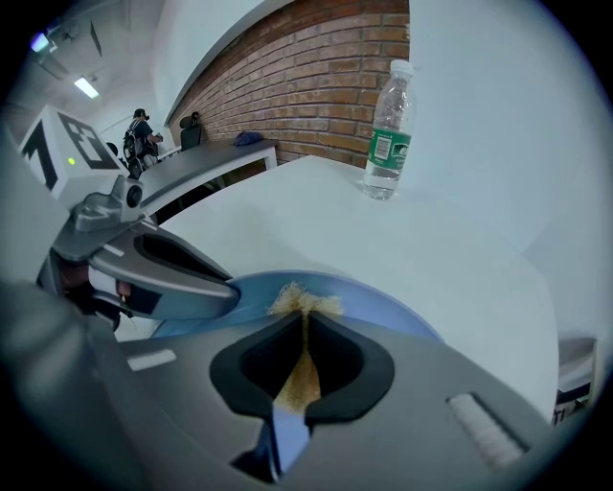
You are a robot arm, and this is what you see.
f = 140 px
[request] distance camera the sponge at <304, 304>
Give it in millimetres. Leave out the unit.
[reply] 118
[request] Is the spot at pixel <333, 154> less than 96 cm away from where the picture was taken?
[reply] yep
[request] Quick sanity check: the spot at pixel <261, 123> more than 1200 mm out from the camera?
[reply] nope
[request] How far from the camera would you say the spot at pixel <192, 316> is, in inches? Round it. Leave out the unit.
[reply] 3
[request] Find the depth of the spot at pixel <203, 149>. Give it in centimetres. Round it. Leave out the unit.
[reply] 88
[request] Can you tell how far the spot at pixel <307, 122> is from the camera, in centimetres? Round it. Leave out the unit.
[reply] 54
